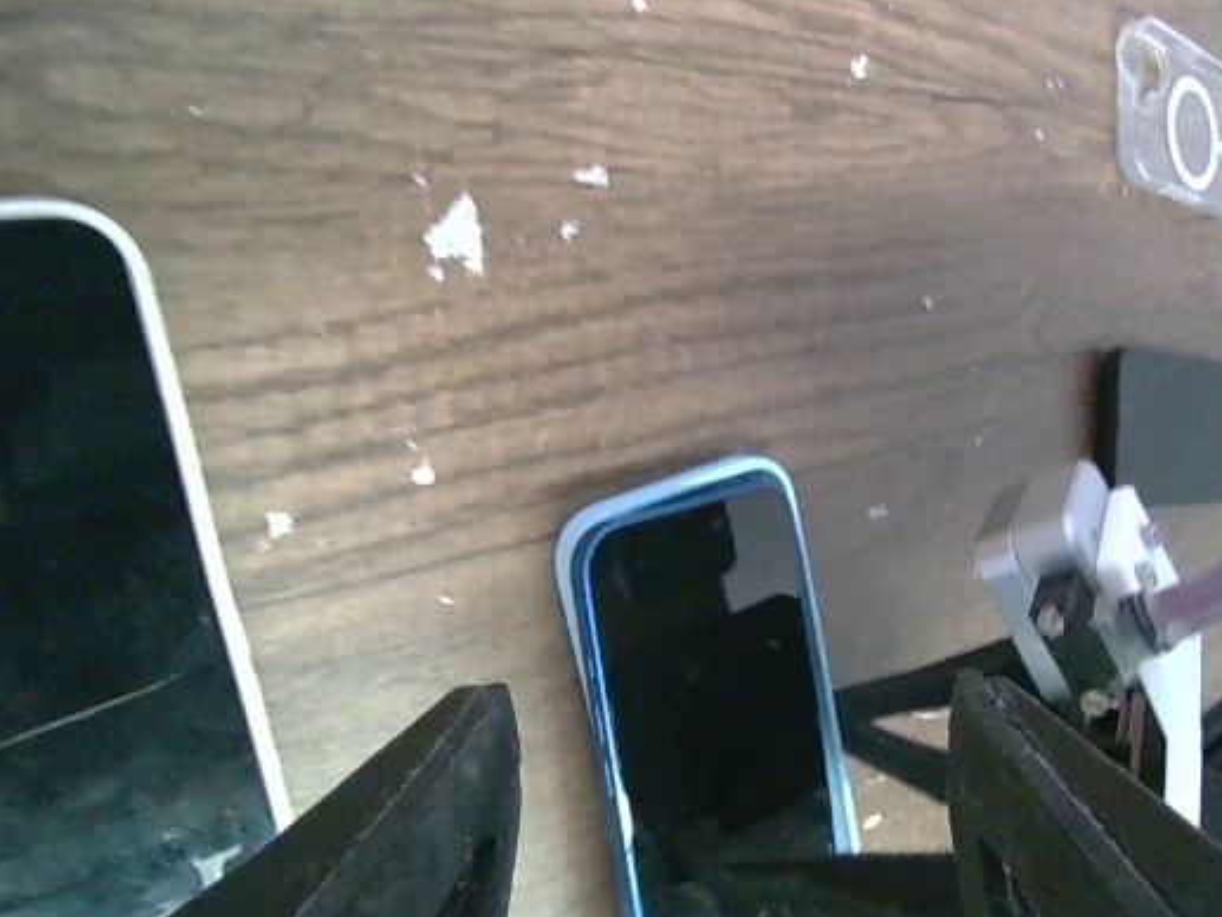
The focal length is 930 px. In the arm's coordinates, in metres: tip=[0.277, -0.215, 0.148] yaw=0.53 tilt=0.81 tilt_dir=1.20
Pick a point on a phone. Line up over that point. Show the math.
Phone: pixel (684, 577)
Where the gripper would land: (330, 578)
Error right in the picture ≈ 0.088 m
Error up in the picture ≈ -0.008 m
Picture right, in the arm's axes = (cos(yaw), sin(yaw)) = (cos(0.53), sin(0.53)) = (0.863, 0.506)
Picture up, in the arm's axes = (-sin(yaw), cos(yaw)) = (-0.506, 0.863)
Move = error right × picture right + error up × picture up = 0.088 × (0.863, 0.506) + (-0.008) × (-0.506, 0.863) = (0.080, 0.038) m
Target = tip + move = (0.277, -0.215) + (0.080, 0.038) = (0.357, -0.177) m
Length of the move = √(0.080² + 0.038²) = 0.089 m
Lined up to begin with (within 0.02 m)? 0.089 ≥ 0.02, so no
